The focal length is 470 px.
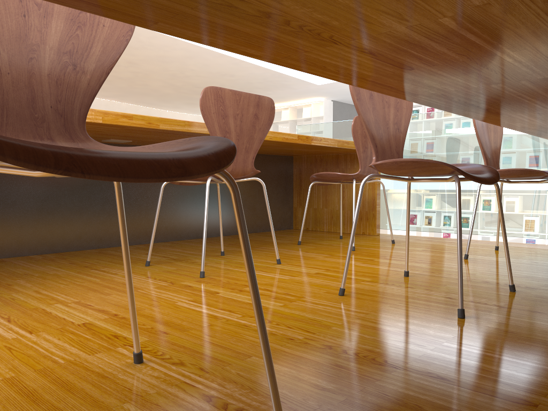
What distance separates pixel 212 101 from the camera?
5.67 feet

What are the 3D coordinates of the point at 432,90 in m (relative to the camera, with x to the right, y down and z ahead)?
(0.38, -0.27, 1.13)

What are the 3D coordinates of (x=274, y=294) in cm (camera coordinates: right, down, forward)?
(0, 27, 145)

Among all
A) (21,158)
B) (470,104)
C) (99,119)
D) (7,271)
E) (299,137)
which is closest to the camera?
(21,158)

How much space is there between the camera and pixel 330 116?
11.0 meters

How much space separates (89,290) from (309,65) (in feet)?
3.37

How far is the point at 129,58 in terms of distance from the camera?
27.4 ft

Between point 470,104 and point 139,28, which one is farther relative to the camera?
point 139,28

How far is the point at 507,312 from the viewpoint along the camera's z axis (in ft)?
4.06

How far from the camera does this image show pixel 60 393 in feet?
2.47

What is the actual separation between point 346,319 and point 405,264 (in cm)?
62

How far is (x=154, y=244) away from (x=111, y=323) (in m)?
1.58

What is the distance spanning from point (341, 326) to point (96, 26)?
0.81 metres

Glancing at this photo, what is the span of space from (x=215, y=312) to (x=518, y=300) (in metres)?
0.87

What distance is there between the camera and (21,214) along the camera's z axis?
7.26ft

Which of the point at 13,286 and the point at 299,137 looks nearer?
the point at 13,286

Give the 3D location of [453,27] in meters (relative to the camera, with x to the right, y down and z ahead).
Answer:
(0.26, -0.26, 0.68)

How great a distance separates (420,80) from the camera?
102 cm

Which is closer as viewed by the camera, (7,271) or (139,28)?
(7,271)

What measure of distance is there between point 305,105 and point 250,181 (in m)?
8.38

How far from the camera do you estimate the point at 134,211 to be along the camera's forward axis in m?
2.64

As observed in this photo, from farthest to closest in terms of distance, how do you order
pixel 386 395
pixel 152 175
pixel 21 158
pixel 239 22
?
pixel 386 395 > pixel 239 22 > pixel 152 175 > pixel 21 158

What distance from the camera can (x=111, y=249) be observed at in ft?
8.15
